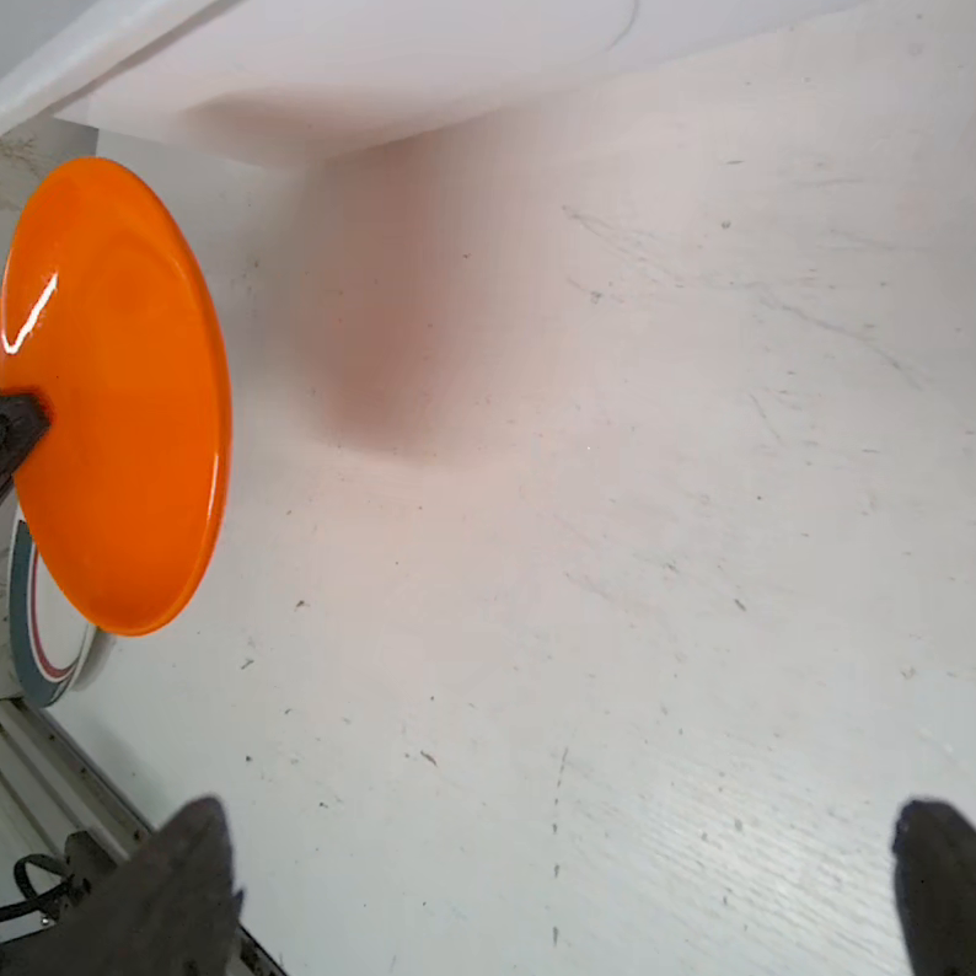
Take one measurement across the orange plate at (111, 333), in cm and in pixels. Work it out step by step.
True span ≈ 15.6 cm
Edges: (76, 162), (156, 628)
Span in pixels = √((156 − 76)² + (628 − 162)²) = 473 px
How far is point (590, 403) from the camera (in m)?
0.289
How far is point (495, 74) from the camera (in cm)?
27.6
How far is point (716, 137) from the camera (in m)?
0.267
